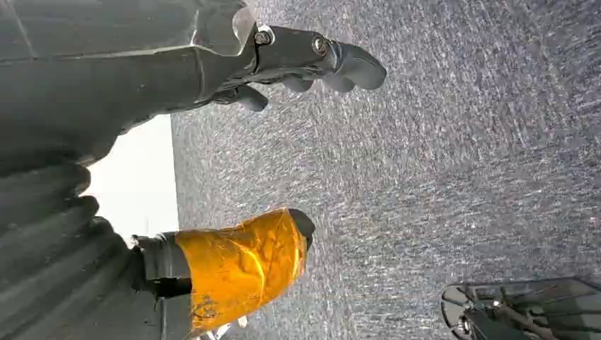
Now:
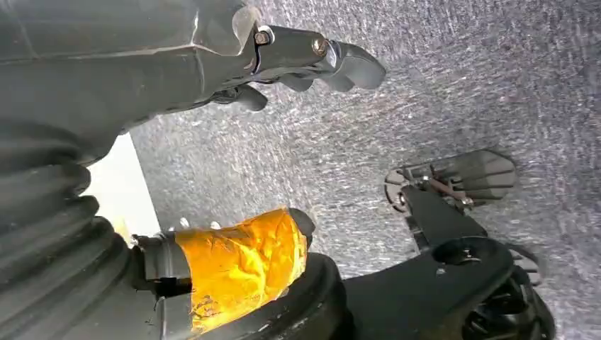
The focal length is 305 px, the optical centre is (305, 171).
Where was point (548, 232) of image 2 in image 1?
out of view
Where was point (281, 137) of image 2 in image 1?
[325, 231]
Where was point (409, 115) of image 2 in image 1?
[473, 225]
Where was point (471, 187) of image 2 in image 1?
[560, 325]
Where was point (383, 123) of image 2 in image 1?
[441, 230]
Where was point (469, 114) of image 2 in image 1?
[548, 232]
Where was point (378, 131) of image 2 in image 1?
[435, 238]
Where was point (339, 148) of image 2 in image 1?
[389, 251]
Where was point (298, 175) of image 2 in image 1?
[339, 274]
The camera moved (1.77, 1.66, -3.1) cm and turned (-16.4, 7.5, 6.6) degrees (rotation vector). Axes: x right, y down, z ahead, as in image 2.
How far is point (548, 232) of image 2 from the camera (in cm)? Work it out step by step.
Match in image 1: out of view, so can't triangulate
Estimated depth ≈ 53.4 cm
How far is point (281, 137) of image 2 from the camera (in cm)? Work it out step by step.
Match in image 1: (325, 231)
Lens distortion: small
With the camera's turn undone = (325, 231) rotated by (16.4, -7.5, -6.6) degrees = (286, 143)
Shift in y = 143 − 137 = 6 px, too small to triangulate
Estimated depth ≈ 79.8 cm
